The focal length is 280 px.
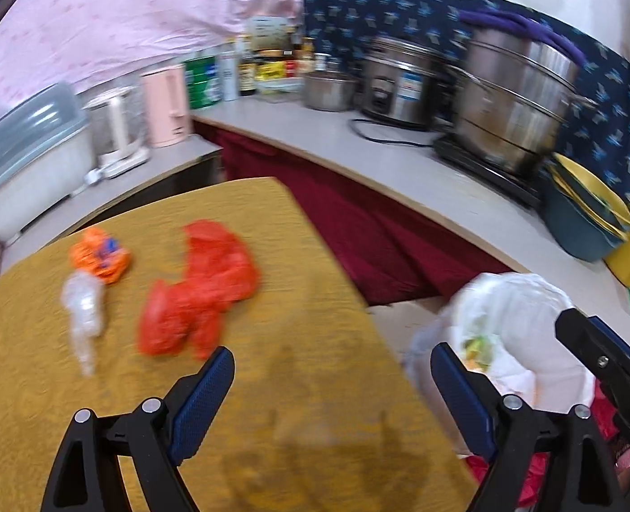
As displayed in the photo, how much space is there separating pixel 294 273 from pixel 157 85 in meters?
0.691

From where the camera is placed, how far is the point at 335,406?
0.225m

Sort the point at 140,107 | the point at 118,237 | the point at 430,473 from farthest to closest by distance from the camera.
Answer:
the point at 140,107 → the point at 118,237 → the point at 430,473

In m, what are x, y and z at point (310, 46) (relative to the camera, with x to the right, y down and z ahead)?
(-0.032, -0.826, 0.862)

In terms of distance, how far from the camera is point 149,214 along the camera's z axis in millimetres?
414

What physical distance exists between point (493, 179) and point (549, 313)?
309 millimetres

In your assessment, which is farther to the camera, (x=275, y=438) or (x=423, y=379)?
(x=423, y=379)

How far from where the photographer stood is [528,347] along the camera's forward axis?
34.7 centimetres

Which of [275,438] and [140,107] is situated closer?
[275,438]

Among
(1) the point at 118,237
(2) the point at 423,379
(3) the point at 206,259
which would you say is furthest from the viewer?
(1) the point at 118,237

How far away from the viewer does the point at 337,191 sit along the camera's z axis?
655 millimetres

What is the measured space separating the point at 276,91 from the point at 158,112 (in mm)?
399

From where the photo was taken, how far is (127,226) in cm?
39.1

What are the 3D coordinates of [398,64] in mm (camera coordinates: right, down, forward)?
(211, -513, 581)

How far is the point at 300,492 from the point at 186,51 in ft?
3.849

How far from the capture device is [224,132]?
717mm

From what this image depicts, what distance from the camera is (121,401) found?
20.2 centimetres

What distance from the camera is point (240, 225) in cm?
40.0

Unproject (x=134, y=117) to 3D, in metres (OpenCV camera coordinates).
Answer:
(-0.581, -0.447, 0.663)

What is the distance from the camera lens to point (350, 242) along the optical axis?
2.418 feet

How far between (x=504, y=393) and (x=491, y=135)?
488mm

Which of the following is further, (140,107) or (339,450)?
(140,107)

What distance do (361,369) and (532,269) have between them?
0.316 meters
